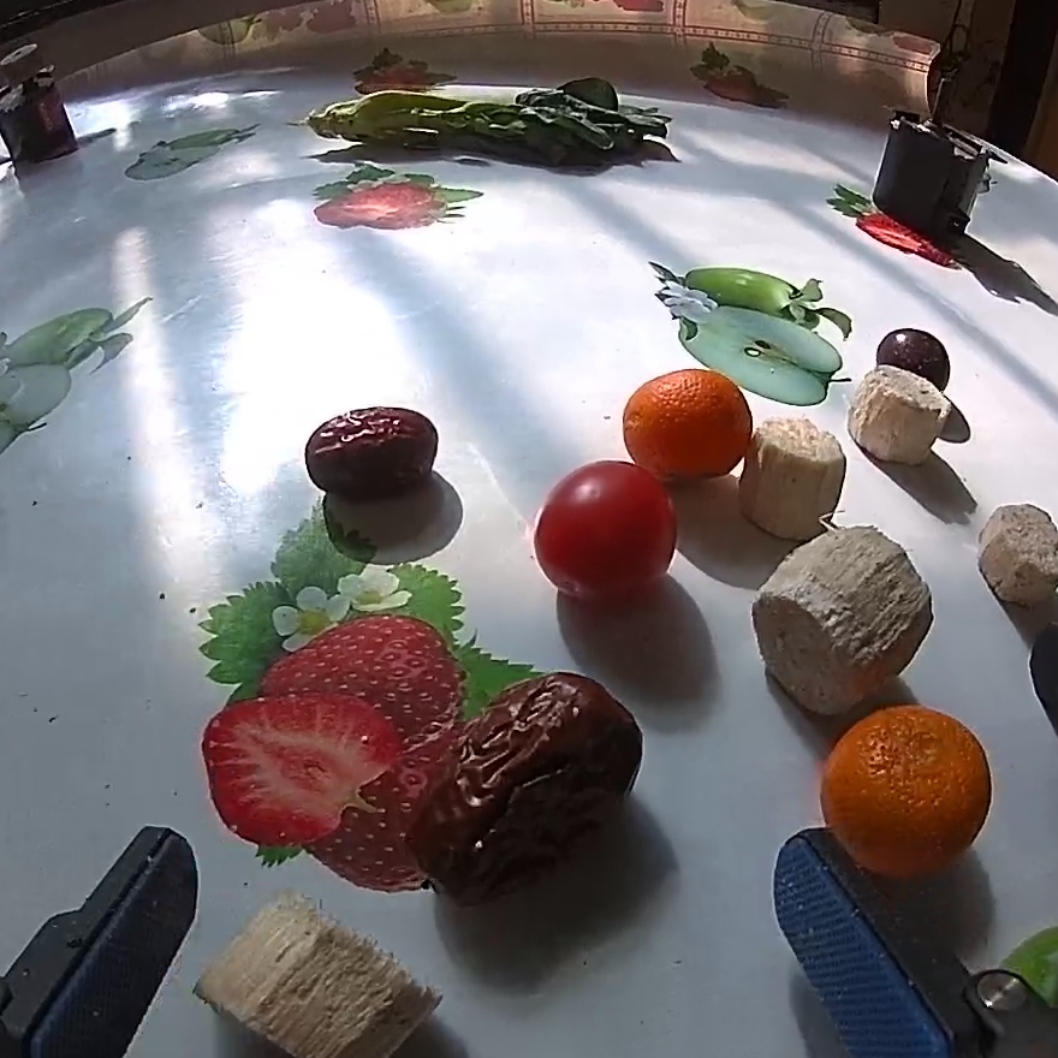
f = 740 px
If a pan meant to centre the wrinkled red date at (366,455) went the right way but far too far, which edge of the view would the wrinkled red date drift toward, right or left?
Right.
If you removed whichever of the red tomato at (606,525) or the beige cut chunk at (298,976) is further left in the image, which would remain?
The red tomato.
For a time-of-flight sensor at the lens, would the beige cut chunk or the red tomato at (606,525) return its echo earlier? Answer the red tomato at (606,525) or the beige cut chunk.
The beige cut chunk.
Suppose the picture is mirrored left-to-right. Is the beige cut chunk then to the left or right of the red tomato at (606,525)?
Right.
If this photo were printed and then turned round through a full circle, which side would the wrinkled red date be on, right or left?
Left.
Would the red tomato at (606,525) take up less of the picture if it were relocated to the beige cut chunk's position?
No.
